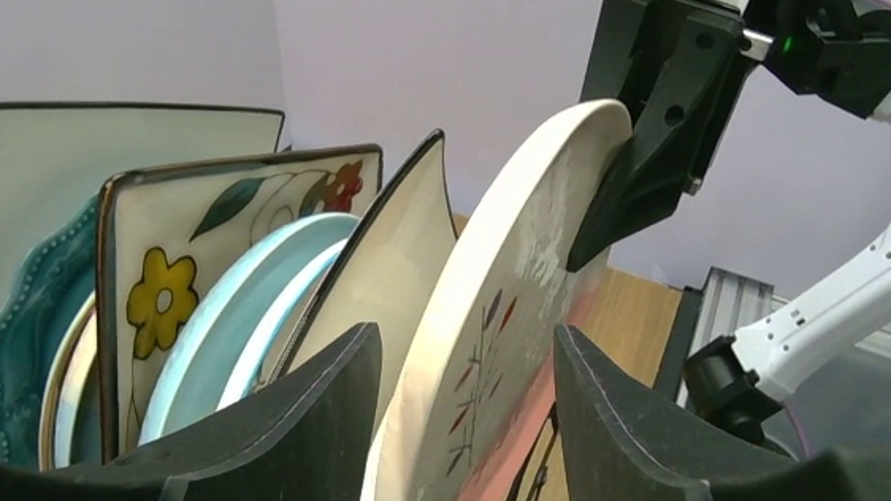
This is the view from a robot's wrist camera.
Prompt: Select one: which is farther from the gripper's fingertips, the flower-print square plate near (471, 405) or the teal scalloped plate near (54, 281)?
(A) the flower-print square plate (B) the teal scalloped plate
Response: B

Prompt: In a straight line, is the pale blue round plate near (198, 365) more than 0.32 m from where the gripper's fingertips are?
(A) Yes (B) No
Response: B

